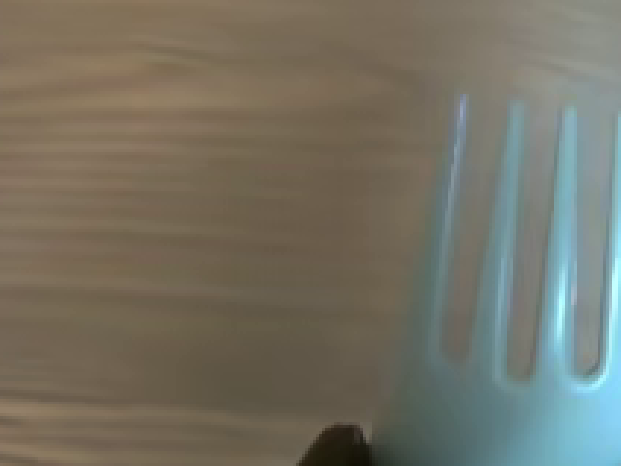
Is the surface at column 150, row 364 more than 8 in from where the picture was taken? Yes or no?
Yes.
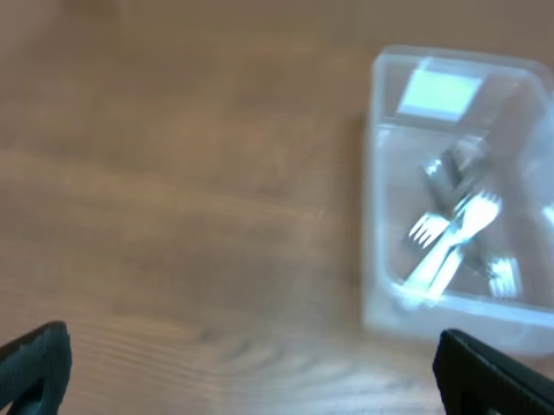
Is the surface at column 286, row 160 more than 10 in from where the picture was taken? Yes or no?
Yes.
